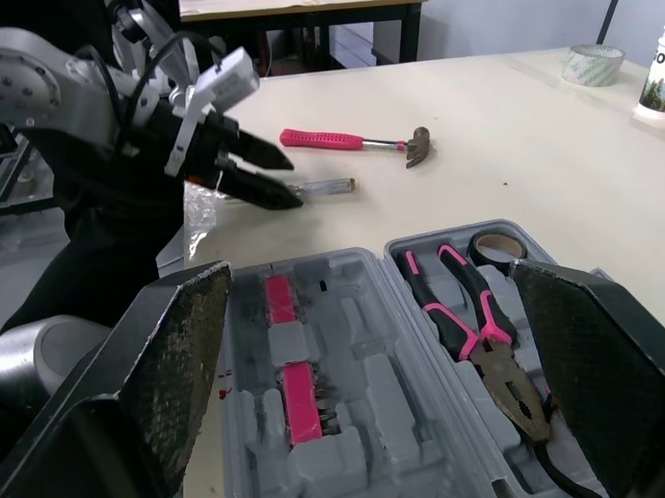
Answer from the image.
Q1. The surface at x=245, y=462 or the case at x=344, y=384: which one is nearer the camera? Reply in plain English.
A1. From the camera's viewpoint, the closer of the surface at x=245, y=462 and the case at x=344, y=384 is the surface at x=245, y=462.

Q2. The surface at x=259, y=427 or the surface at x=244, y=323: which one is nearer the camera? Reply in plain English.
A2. From the camera's viewpoint, the closer of the surface at x=259, y=427 and the surface at x=244, y=323 is the surface at x=259, y=427.

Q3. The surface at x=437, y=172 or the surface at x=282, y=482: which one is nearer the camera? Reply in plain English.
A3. From the camera's viewpoint, the closer of the surface at x=437, y=172 and the surface at x=282, y=482 is the surface at x=282, y=482.

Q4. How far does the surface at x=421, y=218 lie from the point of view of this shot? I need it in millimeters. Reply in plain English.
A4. The surface at x=421, y=218 is at a depth of 370 mm.

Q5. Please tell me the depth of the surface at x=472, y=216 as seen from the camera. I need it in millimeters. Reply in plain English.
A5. The depth at the surface at x=472, y=216 is 369 mm.

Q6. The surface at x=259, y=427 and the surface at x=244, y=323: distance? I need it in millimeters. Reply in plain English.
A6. Measured point to point, the surface at x=259, y=427 and the surface at x=244, y=323 are 77 mm apart.

